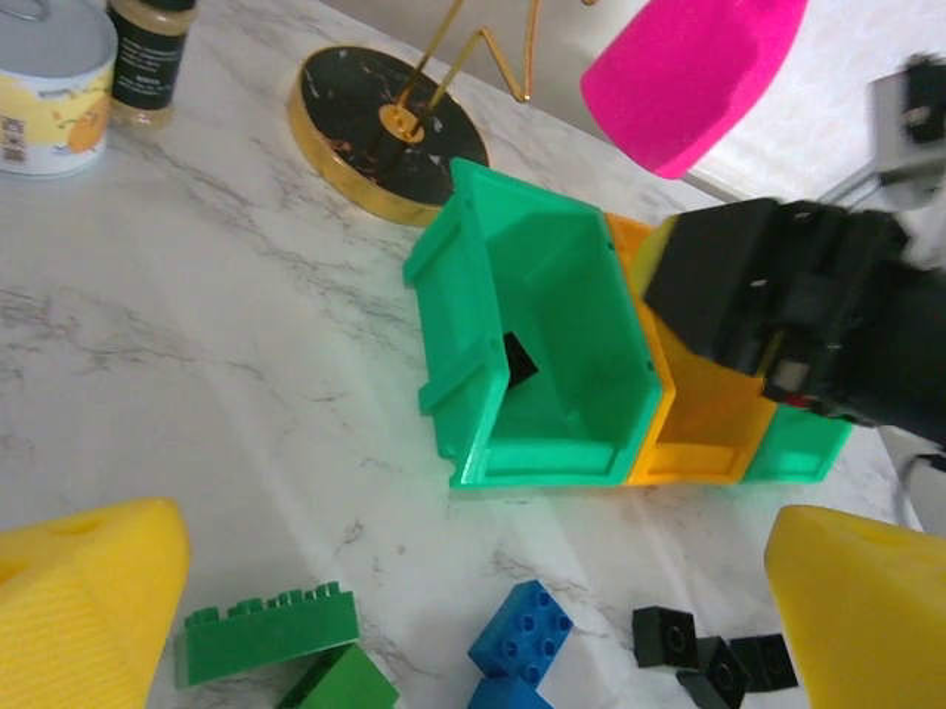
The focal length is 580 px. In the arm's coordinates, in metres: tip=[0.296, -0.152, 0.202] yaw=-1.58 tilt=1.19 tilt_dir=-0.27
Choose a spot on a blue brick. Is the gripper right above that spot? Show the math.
Blue brick: at (526, 631)
Going straight down, the gripper lands at: (238, 641)
Gap right in the image ≈ 0.135 m
Gap up in the image ≈ 0.016 m
Image right, in the arm's axes = (cos(yaw), sin(yaw)) = (cos(-1.58), sin(-1.58)) = (-0.009, -1.000)
Image up, in the arm's axes = (-sin(yaw), cos(yaw)) = (1.000, -0.009)
Move = gap right · image right + gap up · image up = 0.135 · (-0.009, -1.000) + 0.016 · (1.000, -0.009) = (0.015, -0.135) m
New position = tip + move = (0.296, -0.152) + (0.015, -0.135) = (0.311, -0.287) m
Length of the move = √(0.015² + (-0.135)²) = 0.136 m
Lined up (within 0.02 m)? 0.136 ≥ 0.02, so no
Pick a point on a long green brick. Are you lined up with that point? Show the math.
Long green brick: at (297, 624)
Going straight down, the gripper lands at: (238, 641)
Gap right in the image ≈ 0.020 m
Gap up in the image ≈ 0.008 m
Image right, in the arm's axes = (cos(yaw), sin(yaw)) = (cos(-1.58), sin(-1.58)) = (-0.009, -1.000)
Image up, in the arm's axes = (-sin(yaw), cos(yaw)) = (1.000, -0.009)
Move = gap right · image right + gap up · image up = 0.020 · (-0.009, -1.000) + 0.008 · (1.000, -0.009) = (0.008, -0.020) m
New position = tip + move = (0.296, -0.152) + (0.008, -0.020) = (0.304, -0.172) m
Length of the move = √(0.008² + (-0.020)²) = 0.022 m
Lined up (within 0.02 m)? 0.022 ≥ 0.02, so no
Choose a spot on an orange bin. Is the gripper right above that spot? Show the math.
Orange bin: at (714, 414)
Going straight down, the gripper lands at: (238, 641)
Gap right in the image ≈ 0.303 m
Gap up in the image ≈ 0.177 m
Image right, in the arm's axes = (cos(yaw), sin(yaw)) = (cos(-1.58), sin(-1.58)) = (-0.009, -1.000)
Image up, in the arm's axes = (-sin(yaw), cos(yaw)) = (1.000, -0.009)
Move = gap right · image right + gap up · image up = 0.303 · (-0.009, -1.000) + 0.177 · (1.000, -0.009) = (0.174, -0.305) m
New position = tip + move = (0.296, -0.152) + (0.174, -0.305) = (0.470, -0.457) m
Length of the move = √(0.174² + (-0.305)²) = 0.351 m
Lined up (within 0.02 m)? 0.351 ≥ 0.02, so no
